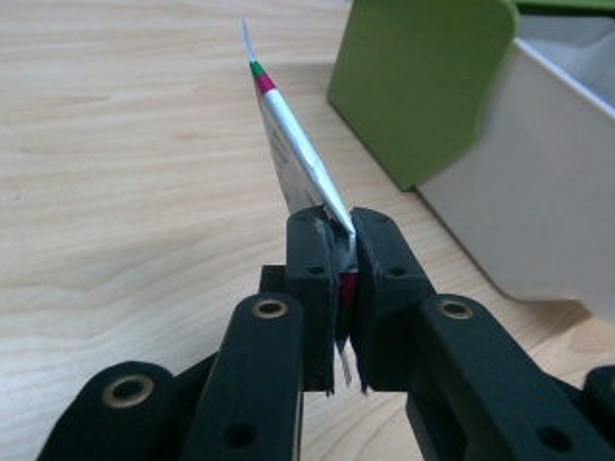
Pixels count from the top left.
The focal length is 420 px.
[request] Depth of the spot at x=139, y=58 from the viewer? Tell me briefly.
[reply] Its depth is about 13.2 inches.
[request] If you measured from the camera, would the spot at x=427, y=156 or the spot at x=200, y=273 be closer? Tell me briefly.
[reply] The spot at x=200, y=273, I think.
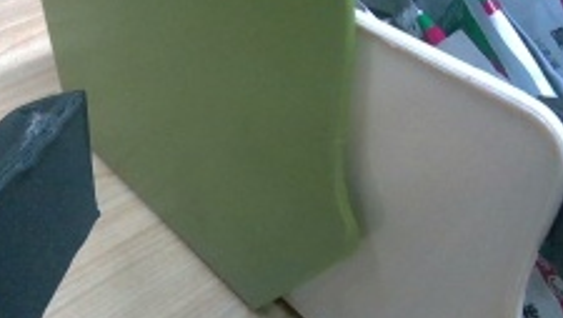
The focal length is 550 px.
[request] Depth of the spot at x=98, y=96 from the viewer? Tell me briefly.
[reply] Its depth is about 7.5 inches.
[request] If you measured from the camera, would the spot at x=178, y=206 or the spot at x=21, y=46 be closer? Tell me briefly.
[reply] The spot at x=178, y=206, I think.
